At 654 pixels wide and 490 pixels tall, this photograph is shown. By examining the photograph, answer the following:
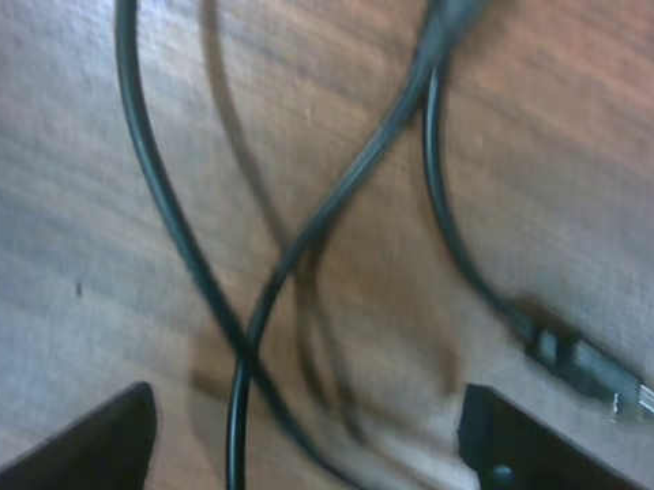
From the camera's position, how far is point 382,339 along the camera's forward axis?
103mm

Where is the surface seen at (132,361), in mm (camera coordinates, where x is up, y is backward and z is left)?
(-29, -107, 48)

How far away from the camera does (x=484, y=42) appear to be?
3.47 inches

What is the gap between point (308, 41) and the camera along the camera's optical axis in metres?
0.09

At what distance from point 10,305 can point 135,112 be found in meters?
0.06

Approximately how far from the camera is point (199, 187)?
9.7 centimetres

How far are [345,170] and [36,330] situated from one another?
0.279 feet

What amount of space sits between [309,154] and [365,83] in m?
0.02

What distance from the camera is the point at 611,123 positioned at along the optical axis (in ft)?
0.30

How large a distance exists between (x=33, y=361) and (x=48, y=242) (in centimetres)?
3.2

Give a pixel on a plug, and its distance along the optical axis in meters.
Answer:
(586, 368), 0.101 meters

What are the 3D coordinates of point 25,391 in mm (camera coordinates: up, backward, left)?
(-38, -110, 78)

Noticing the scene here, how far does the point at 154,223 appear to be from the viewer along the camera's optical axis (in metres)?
0.10

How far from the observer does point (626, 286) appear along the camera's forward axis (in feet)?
0.32

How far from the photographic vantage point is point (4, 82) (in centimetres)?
9.3
